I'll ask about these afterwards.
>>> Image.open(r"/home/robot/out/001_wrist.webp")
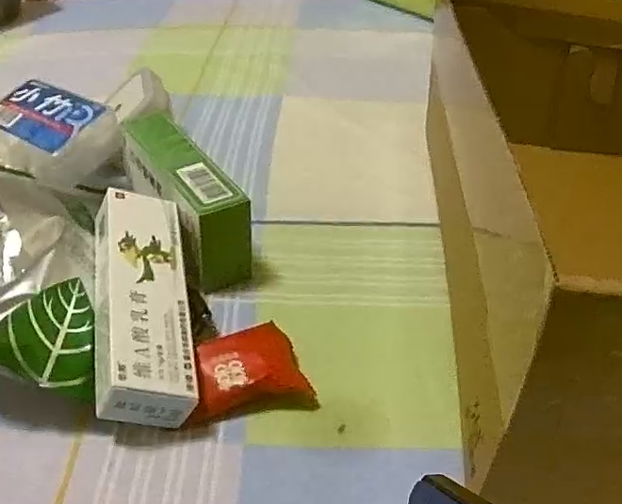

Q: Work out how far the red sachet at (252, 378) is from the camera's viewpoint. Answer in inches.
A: 12.2 inches
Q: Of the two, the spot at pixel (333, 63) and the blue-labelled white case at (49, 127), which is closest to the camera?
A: the blue-labelled white case at (49, 127)
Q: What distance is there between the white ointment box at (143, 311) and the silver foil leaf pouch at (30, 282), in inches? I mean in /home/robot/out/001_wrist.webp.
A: 2.2 inches
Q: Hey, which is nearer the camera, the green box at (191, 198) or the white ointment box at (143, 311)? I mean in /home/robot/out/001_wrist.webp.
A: the white ointment box
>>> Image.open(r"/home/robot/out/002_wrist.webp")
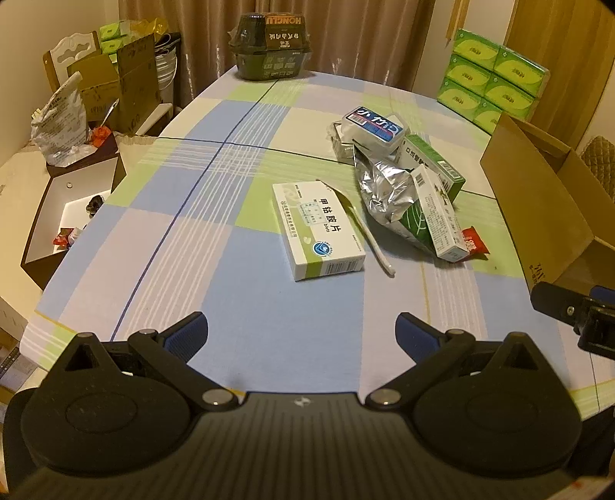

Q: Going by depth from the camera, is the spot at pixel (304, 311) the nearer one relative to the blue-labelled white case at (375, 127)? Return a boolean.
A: true
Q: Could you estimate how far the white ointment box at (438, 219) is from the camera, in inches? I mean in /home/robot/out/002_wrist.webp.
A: 11.8 inches
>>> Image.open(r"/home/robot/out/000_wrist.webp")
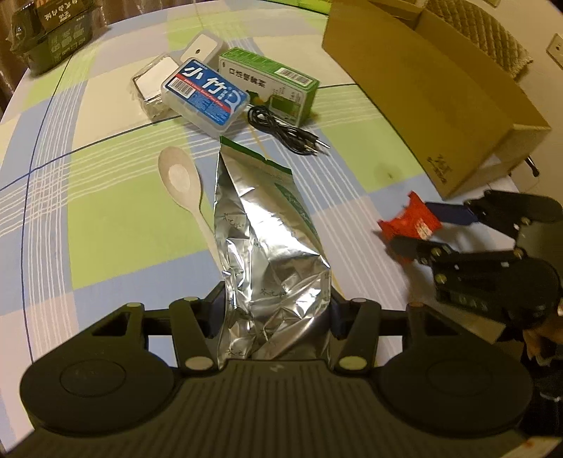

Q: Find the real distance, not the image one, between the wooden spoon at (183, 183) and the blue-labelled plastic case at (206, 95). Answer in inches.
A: 3.6 inches
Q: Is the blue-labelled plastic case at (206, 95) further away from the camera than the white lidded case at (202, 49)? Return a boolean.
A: false
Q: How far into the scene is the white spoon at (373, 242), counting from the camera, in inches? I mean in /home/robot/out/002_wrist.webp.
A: 12.4 inches
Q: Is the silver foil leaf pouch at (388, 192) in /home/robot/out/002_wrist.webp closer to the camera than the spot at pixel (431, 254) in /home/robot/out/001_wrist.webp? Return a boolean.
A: true
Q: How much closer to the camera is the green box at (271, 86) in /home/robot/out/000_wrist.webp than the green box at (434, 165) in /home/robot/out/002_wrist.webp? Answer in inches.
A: 4.2 inches
